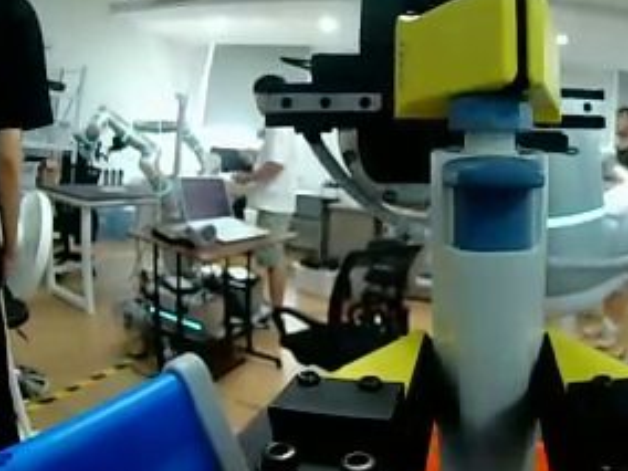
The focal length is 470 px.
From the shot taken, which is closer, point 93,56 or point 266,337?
point 266,337

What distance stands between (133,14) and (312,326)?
14.329 feet

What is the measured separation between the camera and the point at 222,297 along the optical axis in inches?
106.83

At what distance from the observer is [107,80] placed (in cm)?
483.1

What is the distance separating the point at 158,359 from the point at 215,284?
798 mm

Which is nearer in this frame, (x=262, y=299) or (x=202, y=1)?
(x=262, y=299)

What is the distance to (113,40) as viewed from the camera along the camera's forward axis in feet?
15.71

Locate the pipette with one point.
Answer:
(489, 354)

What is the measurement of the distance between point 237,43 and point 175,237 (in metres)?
4.59

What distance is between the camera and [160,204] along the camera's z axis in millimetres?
2786

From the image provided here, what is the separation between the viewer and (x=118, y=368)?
228.3 centimetres

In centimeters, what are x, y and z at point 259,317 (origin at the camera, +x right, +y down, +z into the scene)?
(-37.5, 53.3, 306.7)

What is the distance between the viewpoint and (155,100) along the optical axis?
5633mm

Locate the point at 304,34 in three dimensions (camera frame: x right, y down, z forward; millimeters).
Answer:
(-212, -2230, 5021)

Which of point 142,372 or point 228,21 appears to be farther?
point 228,21

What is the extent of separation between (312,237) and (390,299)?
10.809 ft

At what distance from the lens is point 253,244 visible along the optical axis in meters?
2.21

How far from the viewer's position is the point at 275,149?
287.3 cm
